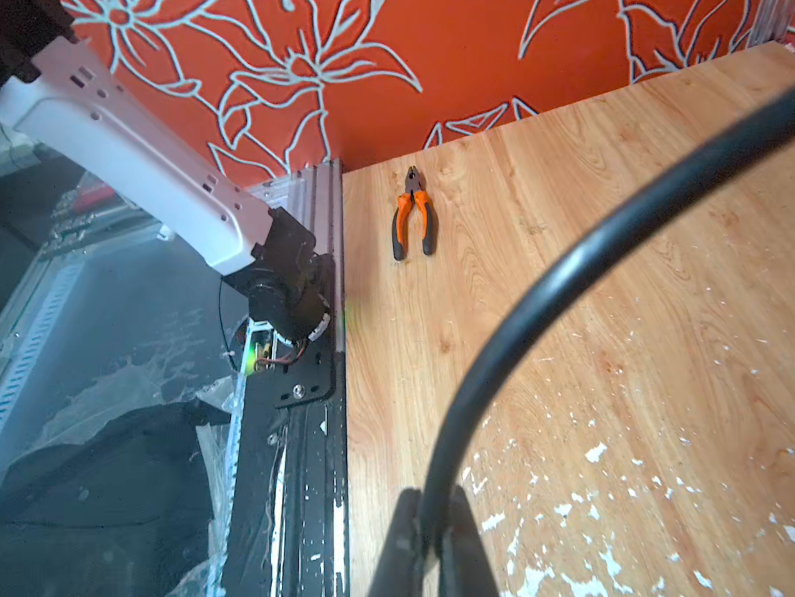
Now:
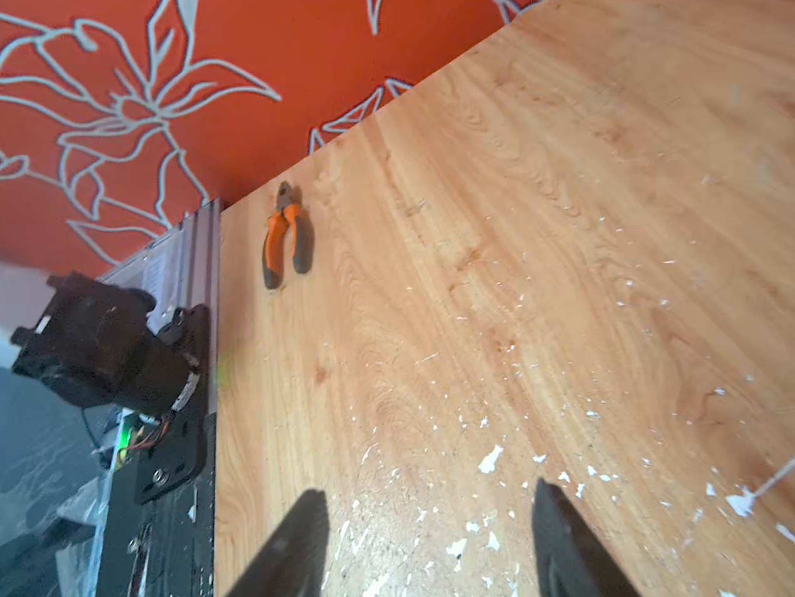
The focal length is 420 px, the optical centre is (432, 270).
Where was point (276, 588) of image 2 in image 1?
on the gripper
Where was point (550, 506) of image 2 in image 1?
on the gripper
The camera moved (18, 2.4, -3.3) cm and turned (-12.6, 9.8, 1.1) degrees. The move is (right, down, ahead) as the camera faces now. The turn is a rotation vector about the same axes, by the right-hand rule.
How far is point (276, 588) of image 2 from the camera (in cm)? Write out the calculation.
Same point in image 1: it moves with the camera, so can't triangulate
Estimated depth ≈ 6.9 cm
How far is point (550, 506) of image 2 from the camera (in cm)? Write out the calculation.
Same point in image 1: it moves with the camera, so can't triangulate
Estimated depth ≈ 9.3 cm
